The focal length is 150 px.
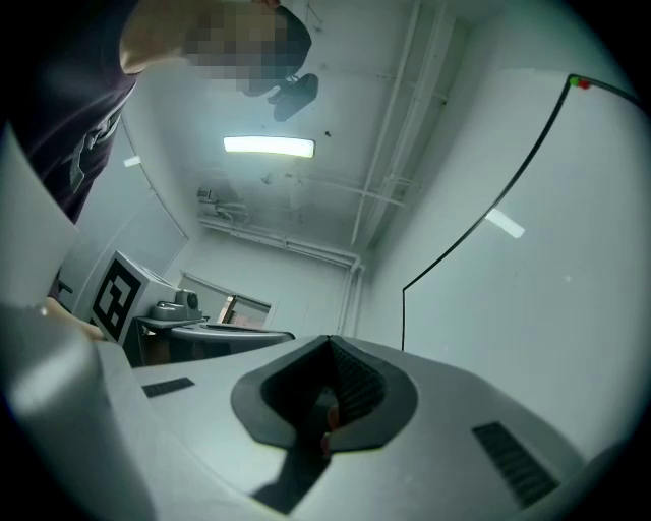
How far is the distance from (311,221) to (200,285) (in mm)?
2634

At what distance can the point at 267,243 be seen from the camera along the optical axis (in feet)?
9.065

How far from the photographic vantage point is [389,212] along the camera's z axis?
8.125ft

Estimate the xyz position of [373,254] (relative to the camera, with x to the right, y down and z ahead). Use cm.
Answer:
(94.8, -10.9, 312.0)

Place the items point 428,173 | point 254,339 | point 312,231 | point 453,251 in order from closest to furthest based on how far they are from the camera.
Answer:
1. point 254,339
2. point 453,251
3. point 428,173
4. point 312,231

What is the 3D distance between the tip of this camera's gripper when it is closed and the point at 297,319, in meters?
2.409

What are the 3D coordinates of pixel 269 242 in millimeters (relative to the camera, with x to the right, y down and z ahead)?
(-1102, -324, 2737)

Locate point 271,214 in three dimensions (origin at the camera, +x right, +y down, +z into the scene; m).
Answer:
(-1.265, -1.016, 3.201)

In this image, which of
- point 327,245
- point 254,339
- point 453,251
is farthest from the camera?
point 327,245

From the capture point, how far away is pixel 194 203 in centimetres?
253.5

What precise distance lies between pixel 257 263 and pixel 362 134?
2.728 metres

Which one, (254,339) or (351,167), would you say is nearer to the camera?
(254,339)

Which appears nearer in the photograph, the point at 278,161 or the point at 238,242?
the point at 278,161

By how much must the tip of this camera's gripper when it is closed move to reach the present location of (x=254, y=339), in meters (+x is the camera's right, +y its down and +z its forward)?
(-0.055, 0.013, 0.007)

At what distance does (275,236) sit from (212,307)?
5.808 ft

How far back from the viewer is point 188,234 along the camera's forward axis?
8.470 feet

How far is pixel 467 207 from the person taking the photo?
794 mm

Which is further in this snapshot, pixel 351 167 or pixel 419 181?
pixel 351 167

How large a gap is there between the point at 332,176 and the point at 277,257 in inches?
69.54

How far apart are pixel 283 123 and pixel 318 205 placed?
1494 millimetres

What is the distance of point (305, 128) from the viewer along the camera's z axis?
178.3 centimetres

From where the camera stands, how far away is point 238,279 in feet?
8.366

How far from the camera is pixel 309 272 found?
109.00 inches

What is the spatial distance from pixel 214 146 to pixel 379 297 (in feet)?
12.774

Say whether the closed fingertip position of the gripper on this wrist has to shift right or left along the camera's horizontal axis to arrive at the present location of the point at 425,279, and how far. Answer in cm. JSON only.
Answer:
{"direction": "right", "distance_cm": 50.3}

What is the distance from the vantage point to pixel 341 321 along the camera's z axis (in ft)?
7.525

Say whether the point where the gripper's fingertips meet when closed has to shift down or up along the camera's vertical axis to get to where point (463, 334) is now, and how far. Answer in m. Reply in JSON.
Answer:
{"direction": "down", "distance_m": 0.193}
